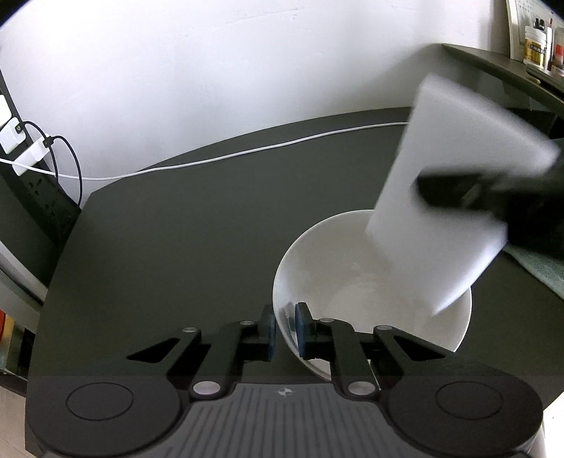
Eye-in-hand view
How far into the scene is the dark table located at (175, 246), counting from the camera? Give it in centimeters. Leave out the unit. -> 31.7
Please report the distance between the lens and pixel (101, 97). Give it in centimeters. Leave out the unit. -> 41.3
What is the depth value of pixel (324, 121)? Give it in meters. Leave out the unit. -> 0.476
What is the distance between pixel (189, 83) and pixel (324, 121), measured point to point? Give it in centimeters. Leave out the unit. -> 27.1
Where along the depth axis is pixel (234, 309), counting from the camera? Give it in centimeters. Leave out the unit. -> 24.1
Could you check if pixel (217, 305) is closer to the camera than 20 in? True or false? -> true
